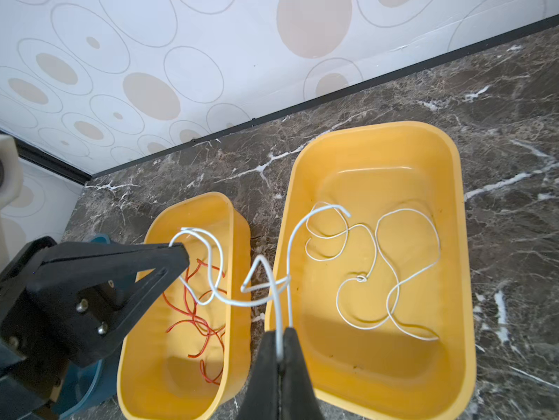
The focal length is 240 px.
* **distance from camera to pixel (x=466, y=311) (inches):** 6.5
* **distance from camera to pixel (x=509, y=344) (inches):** 7.7
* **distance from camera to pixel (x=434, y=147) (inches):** 9.1
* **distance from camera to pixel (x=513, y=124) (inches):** 10.0
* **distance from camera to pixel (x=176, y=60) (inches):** 15.6
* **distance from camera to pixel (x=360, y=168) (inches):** 11.9
